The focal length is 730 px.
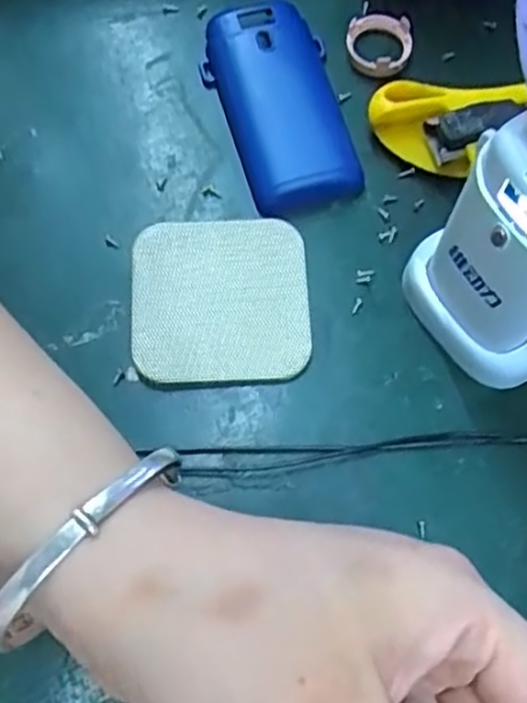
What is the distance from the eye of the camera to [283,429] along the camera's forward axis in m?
0.263

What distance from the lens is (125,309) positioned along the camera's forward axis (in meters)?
0.277

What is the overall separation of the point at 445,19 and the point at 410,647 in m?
0.265

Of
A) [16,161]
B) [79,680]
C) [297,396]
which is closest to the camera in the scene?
[79,680]

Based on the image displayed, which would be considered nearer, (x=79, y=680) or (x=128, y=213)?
(x=79, y=680)

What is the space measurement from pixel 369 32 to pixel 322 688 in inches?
10.72

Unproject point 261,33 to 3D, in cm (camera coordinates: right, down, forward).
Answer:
(-0.1, -12.9, 30.4)

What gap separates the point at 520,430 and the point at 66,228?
18.7 centimetres

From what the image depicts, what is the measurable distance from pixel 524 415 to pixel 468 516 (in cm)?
4.3

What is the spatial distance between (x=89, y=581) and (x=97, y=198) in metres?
0.173

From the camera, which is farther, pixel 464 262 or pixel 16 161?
pixel 16 161

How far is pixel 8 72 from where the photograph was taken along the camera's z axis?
0.316 metres

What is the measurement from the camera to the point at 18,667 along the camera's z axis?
227 millimetres

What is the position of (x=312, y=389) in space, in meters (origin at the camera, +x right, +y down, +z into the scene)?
(0.018, 0.014, 0.267)

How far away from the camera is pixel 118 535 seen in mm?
169

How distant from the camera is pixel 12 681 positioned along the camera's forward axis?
22.6 centimetres

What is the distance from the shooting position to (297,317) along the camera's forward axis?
273mm

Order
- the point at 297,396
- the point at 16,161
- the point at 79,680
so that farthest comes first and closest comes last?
the point at 16,161 → the point at 297,396 → the point at 79,680

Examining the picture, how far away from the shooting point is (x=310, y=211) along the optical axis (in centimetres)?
29.2

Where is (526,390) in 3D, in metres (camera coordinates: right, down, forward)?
(0.097, 0.014, 0.266)

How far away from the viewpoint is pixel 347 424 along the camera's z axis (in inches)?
10.25

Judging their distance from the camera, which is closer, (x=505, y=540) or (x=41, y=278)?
(x=505, y=540)

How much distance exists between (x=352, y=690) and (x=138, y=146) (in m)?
0.227
